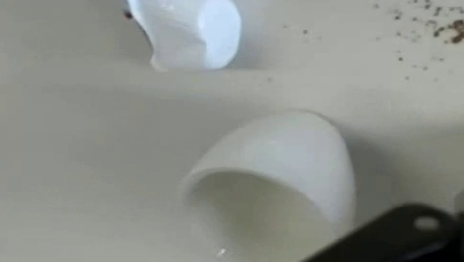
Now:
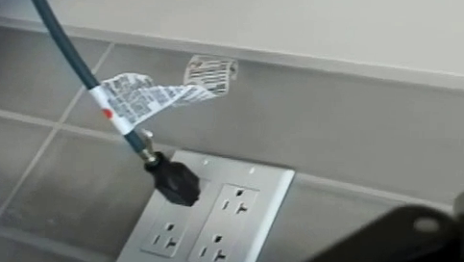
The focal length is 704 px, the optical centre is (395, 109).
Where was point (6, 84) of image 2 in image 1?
out of view
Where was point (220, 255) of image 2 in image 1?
out of view
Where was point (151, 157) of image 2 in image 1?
out of view
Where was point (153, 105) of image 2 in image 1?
out of view
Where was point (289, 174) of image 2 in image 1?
out of view
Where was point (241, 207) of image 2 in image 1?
out of view
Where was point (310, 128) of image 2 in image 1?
out of view
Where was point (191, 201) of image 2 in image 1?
out of view
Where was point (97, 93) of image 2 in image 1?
out of view
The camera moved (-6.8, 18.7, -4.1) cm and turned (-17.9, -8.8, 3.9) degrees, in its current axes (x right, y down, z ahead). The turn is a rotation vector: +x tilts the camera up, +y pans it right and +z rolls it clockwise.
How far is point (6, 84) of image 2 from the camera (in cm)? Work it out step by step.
Same point in image 1: out of view, so can't triangulate
Depth ≈ 71.5 cm
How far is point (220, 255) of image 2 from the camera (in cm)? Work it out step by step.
Same point in image 1: out of view, so can't triangulate
Depth ≈ 53.7 cm
